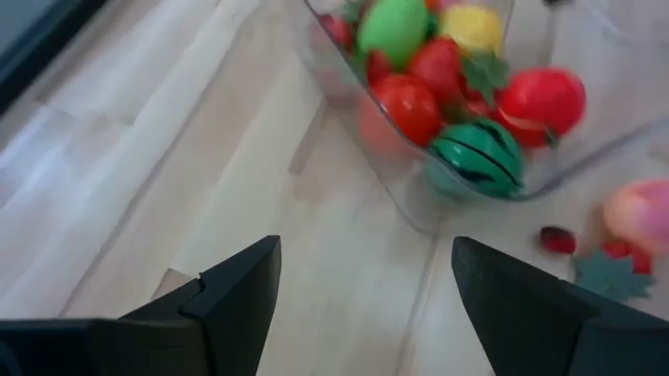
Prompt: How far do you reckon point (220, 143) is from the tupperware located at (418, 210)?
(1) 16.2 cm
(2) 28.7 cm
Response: 1

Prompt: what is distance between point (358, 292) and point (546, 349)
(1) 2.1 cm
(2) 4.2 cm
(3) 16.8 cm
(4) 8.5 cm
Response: 3

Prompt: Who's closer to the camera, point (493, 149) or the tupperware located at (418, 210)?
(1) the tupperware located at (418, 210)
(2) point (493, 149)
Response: 2

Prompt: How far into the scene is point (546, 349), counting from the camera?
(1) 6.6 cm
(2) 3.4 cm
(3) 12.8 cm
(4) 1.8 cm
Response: 1

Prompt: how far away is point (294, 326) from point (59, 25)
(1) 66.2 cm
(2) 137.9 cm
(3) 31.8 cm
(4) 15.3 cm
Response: 3

